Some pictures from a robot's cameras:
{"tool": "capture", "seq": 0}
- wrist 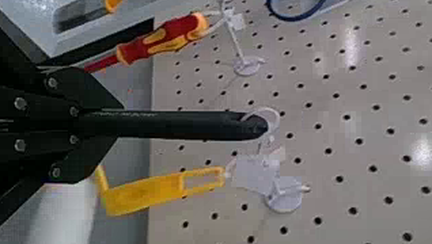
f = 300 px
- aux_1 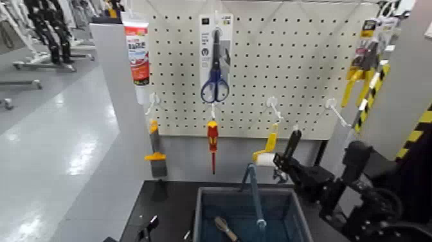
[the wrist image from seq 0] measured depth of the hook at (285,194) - 25.1cm
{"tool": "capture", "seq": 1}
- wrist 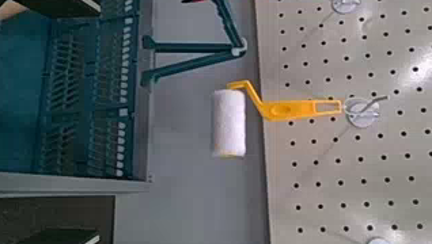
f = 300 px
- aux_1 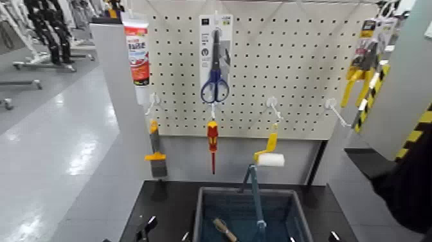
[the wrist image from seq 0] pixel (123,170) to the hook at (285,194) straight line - 22.3cm
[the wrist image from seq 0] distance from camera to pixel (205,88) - 36.8cm
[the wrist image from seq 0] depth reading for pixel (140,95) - 45.8cm
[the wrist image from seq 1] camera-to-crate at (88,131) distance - 35.4cm
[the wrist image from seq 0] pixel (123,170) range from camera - 38.5cm
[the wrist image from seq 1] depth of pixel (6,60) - 35.0cm
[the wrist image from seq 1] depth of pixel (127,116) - 34.2cm
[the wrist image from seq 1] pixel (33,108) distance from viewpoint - 37.3cm
